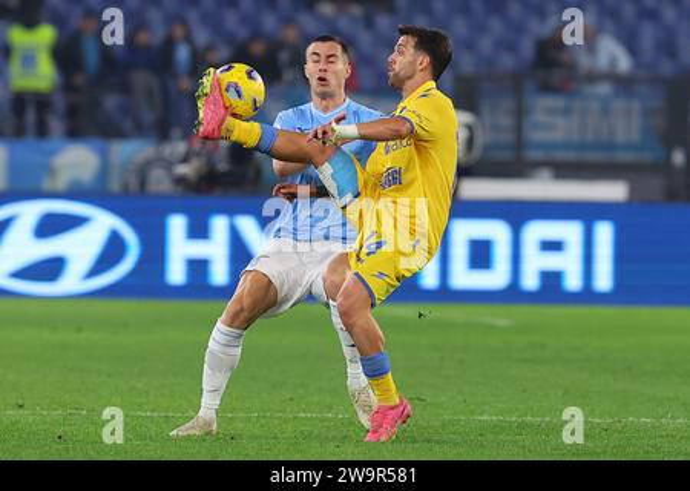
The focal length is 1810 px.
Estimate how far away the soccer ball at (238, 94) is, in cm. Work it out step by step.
Edges: (242, 62), (242, 119)
True size ≈ 27.4 cm
Size in the image = 119 - 62 = 57 px
Depth = focal length * true size / size in the image = 1810 * 27.4 / 57 = 870.1 cm
